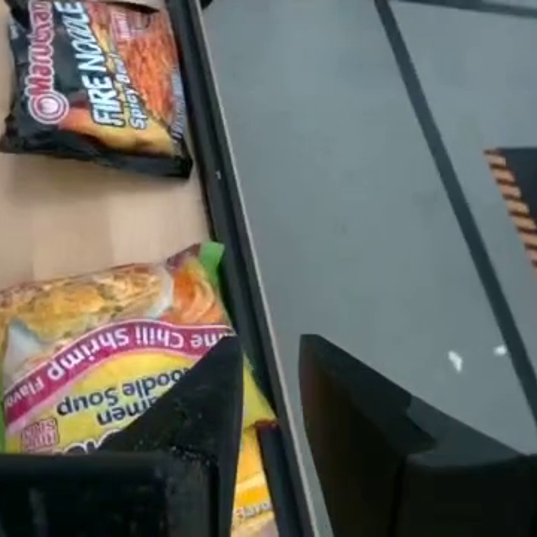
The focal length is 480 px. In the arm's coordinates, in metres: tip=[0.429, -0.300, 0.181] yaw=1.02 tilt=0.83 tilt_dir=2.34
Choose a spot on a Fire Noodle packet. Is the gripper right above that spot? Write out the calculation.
Fire Noodle packet: at (97, 103)
Going straight down, the gripper lands at: (153, 441)
Offset right in the picture ≈ -0.053 m
Offset up in the picture ≈ 0.193 m
Picture right, in the arm's axes = (cos(yaw), sin(yaw)) = (cos(1.02), sin(1.02)) = (0.523, 0.852)
Picture up, in the arm's axes = (-sin(yaw), cos(yaw)) = (-0.852, 0.523)
Move = offset right · picture right + offset up · picture up = -0.053 · (0.523, 0.852) + 0.193 · (-0.852, 0.523) = (-0.192, 0.056) m
Goal = tip + move = (0.429, -0.300) + (-0.192, 0.056) = (0.237, -0.244) m
Distance to move = √((-0.192)² + 0.056²) = 0.200 m
Lined up (within 0.02 m)? 0.200 ≥ 0.02, so no
